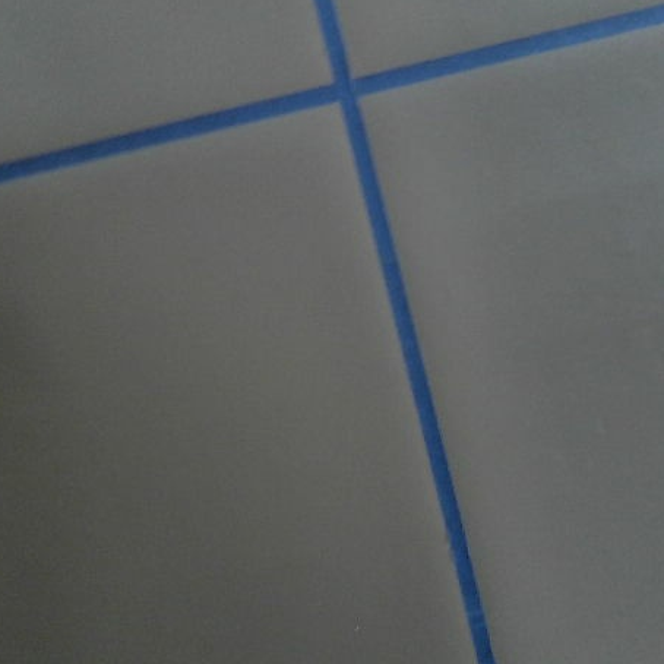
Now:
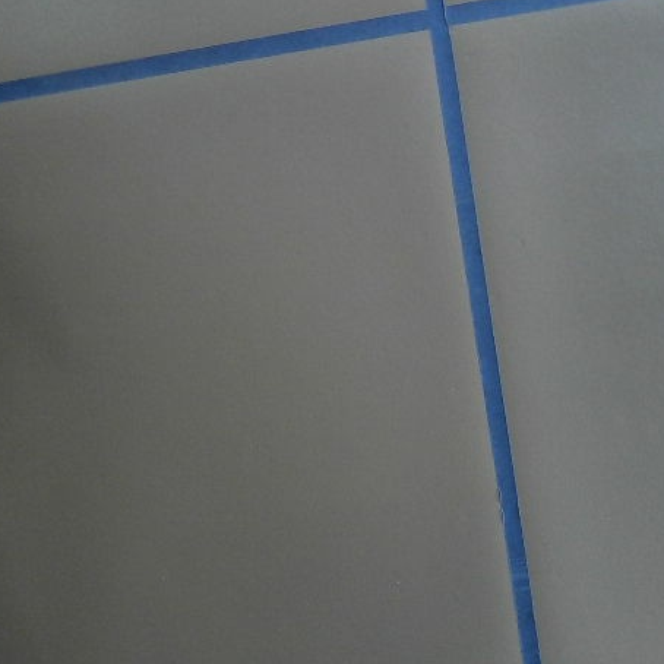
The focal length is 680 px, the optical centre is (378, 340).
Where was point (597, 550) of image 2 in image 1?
[547, 585]
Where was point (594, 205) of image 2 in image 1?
[513, 255]
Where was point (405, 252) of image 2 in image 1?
[337, 313]
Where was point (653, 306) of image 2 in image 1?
[578, 346]
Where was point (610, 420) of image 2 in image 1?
[548, 458]
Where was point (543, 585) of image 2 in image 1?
[498, 623]
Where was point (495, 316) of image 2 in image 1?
[428, 368]
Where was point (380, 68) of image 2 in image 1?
[298, 141]
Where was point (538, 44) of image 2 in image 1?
[446, 107]
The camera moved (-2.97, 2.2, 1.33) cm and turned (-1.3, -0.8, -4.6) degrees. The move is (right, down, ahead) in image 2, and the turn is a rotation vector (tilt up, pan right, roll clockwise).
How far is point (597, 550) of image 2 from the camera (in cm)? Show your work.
Same point in image 1: (547, 585)
Lens distortion: small
With the camera's turn undone = (547, 585) rotated by (1.3, 0.8, 4.6) degrees = (536, 582)
Parallax in x = 536 - 597 = -61 px
Pixels from centre = 536 - 378 = 158 px
Depth = (focal length × move right - pixels from centre × move ahead) / parallax = (680 × (-2.97) - 158 × 1.33) / (-61) = (-2019.6 - 210.14) / (-61) = -2229.74 / (-61) = 36.6 cm
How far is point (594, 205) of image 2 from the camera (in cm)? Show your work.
Same point in image 1: (513, 255)
Lens distortion: small
With the camera's turn undone = (513, 255) rotated by (1.3, 0.8, 4.6) degrees = (530, 251)
Parallax in x = 530 - 594 = -64 px
Pixels from centre = 530 - 378 = 152 px
Depth = (focal length × move right - pixels from centre × move ahead) / parallax = (680 × (-2.97) - 152 × 1.33) / (-64) = (-2019.6 - 202.16) / (-64) = -2221.76 / (-64) = 34.7 cm
